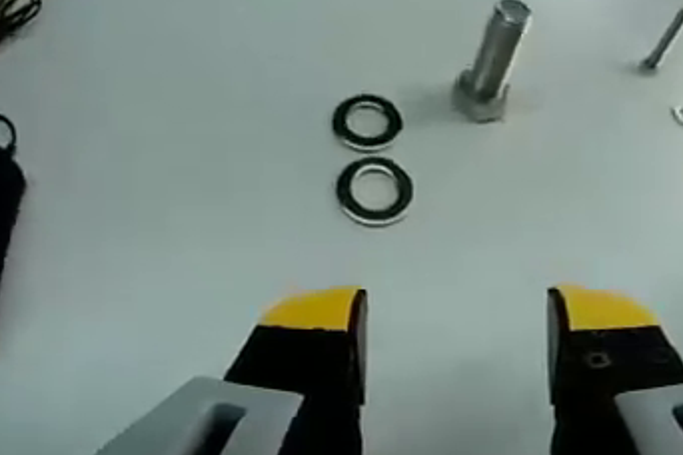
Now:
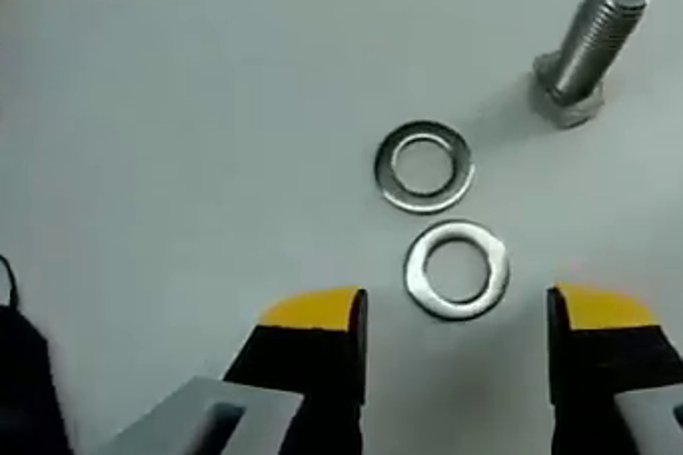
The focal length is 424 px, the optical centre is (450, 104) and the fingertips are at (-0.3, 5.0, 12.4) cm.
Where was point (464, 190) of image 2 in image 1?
[393, 142]
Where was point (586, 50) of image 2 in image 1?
[491, 59]
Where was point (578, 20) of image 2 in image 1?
[486, 37]
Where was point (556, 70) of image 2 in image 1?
[473, 78]
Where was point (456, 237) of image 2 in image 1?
[380, 169]
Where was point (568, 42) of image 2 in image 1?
[480, 55]
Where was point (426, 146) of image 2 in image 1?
[371, 111]
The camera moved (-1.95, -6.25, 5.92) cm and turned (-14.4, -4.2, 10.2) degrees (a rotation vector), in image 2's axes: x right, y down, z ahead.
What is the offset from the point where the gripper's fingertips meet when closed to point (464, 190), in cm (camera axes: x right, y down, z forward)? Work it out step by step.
In image 1: (393, 142)
Lens distortion: small
Corrected for the turn = (393, 142) rotated by (14.4, 4.2, -10.2) degrees = (422, 42)
Parallax in y = 42 - 190 = -148 px
Pixels from centre = 42 - 104 = -62 px
Depth = (focal length * move down - pixels from centre * move ahead) / parallax = (424 * (-6.25) - (-62) * 5.92) / (-148) = (-2650 - (-367.04)) / (-148) = -2282.96 / (-148) = 15.4 cm
Right of the camera = (x - centre x) * depth / focal length = (464 - 450) * 15.4 / 424 = 0.5 cm
Down from the camera = (y - centre y) * depth / focal length = (190 - 104) * 15.4 / 424 = 3.1 cm
Offset = (right, down, depth) - fingertips = (0.5, 3.1, 15.4) - (-0.3, 5.0, 12.4) = (0.8, -1.9, 3.0) cm
Would the fingertips close on that exact spot? no
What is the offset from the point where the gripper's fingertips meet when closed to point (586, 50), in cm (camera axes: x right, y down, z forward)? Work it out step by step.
In image 1: (491, 59)
Lens distortion: small
Corrected for the turn = (491, 59) rotated by (14.4, 4.2, -10.2) degrees = (507, -65)
Parallax in y = -65 - 50 = -115 px
Pixels from centre = -65 - 104 = -169 px
Depth = (focal length * move down - pixels from centre * move ahead) / parallax = (424 * (-6.25) - (-169) * 5.92) / (-115) = (-2650 - (-1000.48)) / (-115) = -1649.52 / (-115) = 14.3 cm
Right of the camera ~ 4.8 cm
Down from the camera ~ -1.9 cm
Offset = (right, down, depth) - fingertips = (4.8, -1.9, 14.3) - (-0.3, 5.0, 12.4) = (5.1, -6.9, 1.9) cm
Would the fingertips close on that exact spot? no
